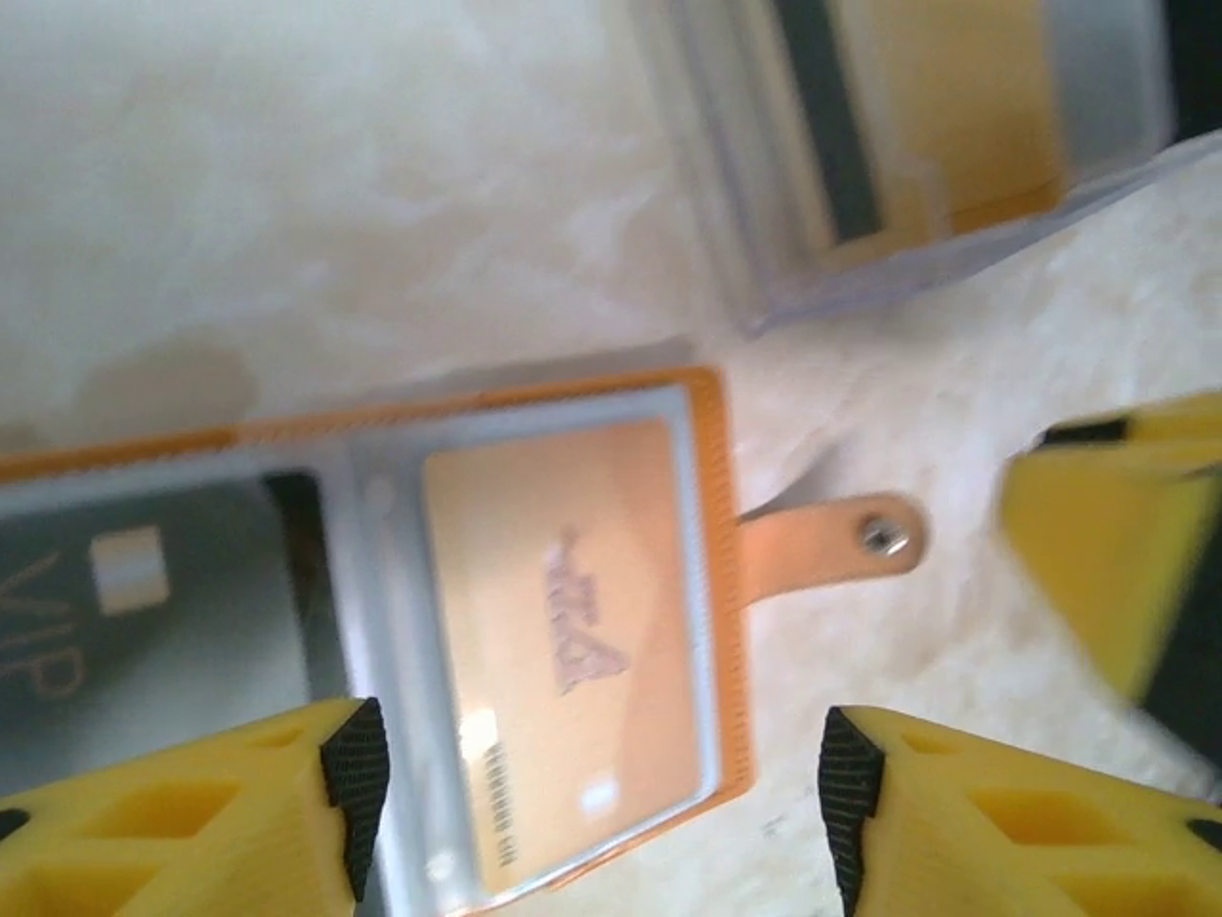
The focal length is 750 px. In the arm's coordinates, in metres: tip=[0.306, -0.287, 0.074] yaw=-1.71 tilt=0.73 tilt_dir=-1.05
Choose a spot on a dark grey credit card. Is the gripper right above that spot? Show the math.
Dark grey credit card: at (153, 612)
Going straight down, the gripper lands at: (443, 648)
Gap right in the image ~ -0.045 m
Gap up in the image ~ 0.012 m
Image right, in the arm's axes = (cos(yaw), sin(yaw)) = (cos(-1.71), sin(-1.71)) = (-0.139, -0.990)
Image up, in the arm's axes = (-sin(yaw), cos(yaw)) = (0.990, -0.139)
Move = gap right * image right + gap up * image up = -0.045 * (-0.139, -0.990) + 0.012 * (0.990, -0.139) = (0.018, 0.043) m
Goal = tip + move = (0.306, -0.287) + (0.018, 0.043) = (0.324, -0.244) m
Length of the move = sqrt(0.018**2 + 0.043**2) = 0.047 m
Lined up (within 0.02 m)? 0.047 >= 0.02, so no
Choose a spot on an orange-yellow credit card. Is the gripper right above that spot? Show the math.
Orange-yellow credit card: at (564, 640)
Going straight down, the gripper lands at: (443, 648)
Gap right in the image ~ 0.024 m
Gap up in the image ~ -0.002 m
Image right, in the arm's axes = (cos(yaw), sin(yaw)) = (cos(-1.71), sin(-1.71)) = (-0.139, -0.990)
Image up, in the arm's axes = (-sin(yaw), cos(yaw)) = (0.990, -0.139)
Move = gap right * image right + gap up * image up = 0.024 * (-0.139, -0.990) + (-0.002) * (0.990, -0.139) = (-0.005, -0.023) m
Goal = tip + move = (0.306, -0.287) + (-0.005, -0.023) = (0.301, -0.310) m
Length of the move = sqrt((-0.005)**2 + (-0.023)**2) = 0.024 m
Lined up (within 0.02 m)? 0.024 >= 0.02, so no
